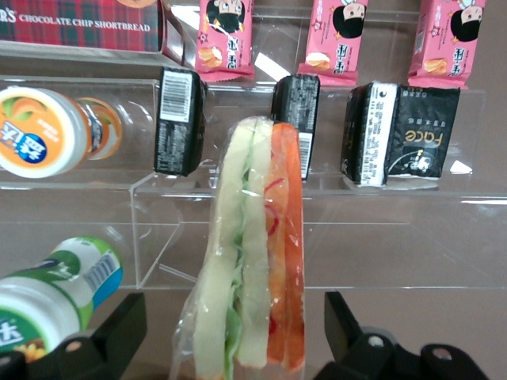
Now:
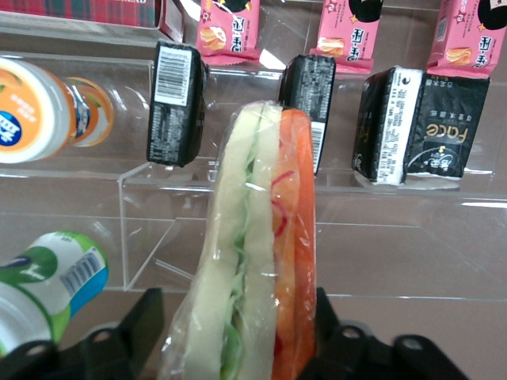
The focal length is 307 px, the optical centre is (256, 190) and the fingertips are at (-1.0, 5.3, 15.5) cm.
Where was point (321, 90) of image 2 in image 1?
[307, 105]
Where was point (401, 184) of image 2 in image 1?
[383, 186]
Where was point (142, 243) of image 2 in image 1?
[150, 246]
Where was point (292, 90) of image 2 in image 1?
[282, 105]
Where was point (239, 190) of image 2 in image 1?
[237, 196]
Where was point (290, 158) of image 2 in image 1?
[280, 167]
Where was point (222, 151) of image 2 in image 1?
[221, 162]
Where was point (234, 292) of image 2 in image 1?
[235, 282]
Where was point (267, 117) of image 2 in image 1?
[260, 131]
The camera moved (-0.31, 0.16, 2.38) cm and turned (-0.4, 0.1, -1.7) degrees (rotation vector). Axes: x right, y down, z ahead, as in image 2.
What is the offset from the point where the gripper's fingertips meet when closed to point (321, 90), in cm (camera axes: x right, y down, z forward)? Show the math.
Match in image 1: (307, 105)
Lens distortion: small
Corrected for the turn = (307, 105) rotated by (0.4, -0.1, 1.7) degrees = (309, 104)
Shift in y = 104 − 90 = 14 px
Pixels from centre = 104 − 190 = -86 px
Depth = (focal length × move down − pixels from centre × move ahead) / shift = (307 × 0.16 − (-86) × 2.38) / 14 = (49.12 − (-204.68)) / 14 = 253.8 / 14 = 18.1 cm
Right of the camera = (x − centre x) × depth / focal length = (321 − 256) × 18.1 / 307 = 3.8 cm
Down from the camera = (y − centre y) × depth / focal length = (90 − 190) × 18.1 / 307 = -5.9 cm
From the fingertips = (right, down, depth) − fingertips = (3.8, -5.9, 18.1) − (-1.0, 5.3, 15.5) = (4.8, -11.2, 2.6) cm
Between the fingers? no
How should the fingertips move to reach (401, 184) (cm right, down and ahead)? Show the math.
Match in image 1: (383, 186)
Lens distortion: small
Corrected for the turn = (383, 186) rotated by (0.4, -0.1, 1.7) degrees = (382, 188)
Shift in x = 382 − 401 = -19 px
Pixels from centre = 382 − 256 = 126 px
Depth = (focal length × move right − pixels from centre × move ahead) / shift = (307 × (-0.31) − 126 × 2.38) / (-19) = (-95.17 − 299.88) / (-19) = -395.05 / (-19) = 20.8 cm
Right of the camera = (x − centre x) × depth / focal length = (401 − 256) × 20.8 / 307 = 9.8 cm
Down from the camera = (y − centre y) × depth / focal length = (184 − 190) × 20.8 / 307 = -0.4 cm
From the fingertips = (right, down, depth) − fingertips = (9.8, -0.4, 20.8) − (-1.0, 5.3, 15.5) = (10.8, -5.7, 5.3) cm
Between the fingers? no
